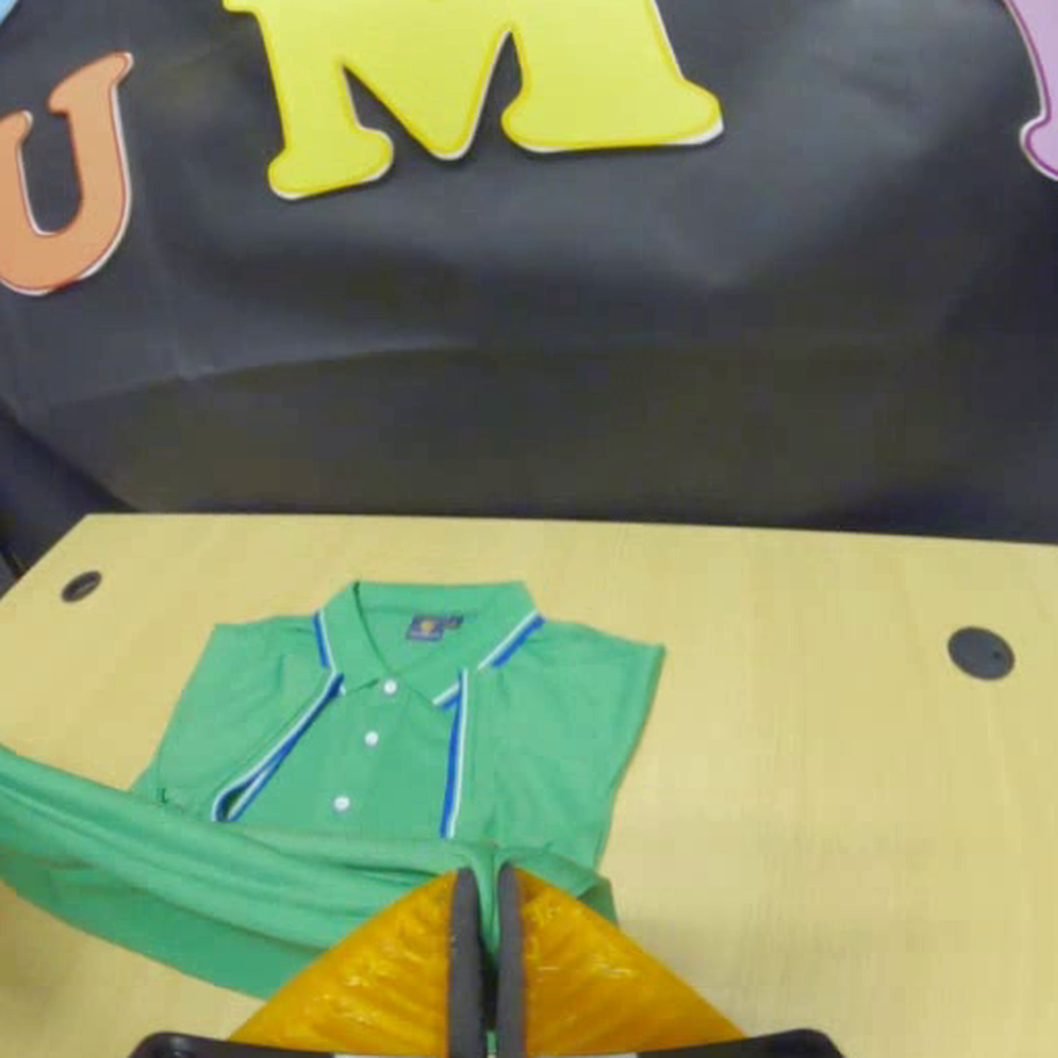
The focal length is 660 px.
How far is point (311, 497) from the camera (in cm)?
65.0
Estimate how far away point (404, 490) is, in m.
0.612
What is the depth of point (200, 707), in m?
0.457
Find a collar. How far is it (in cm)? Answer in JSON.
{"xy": [363, 649], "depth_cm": 48.2}
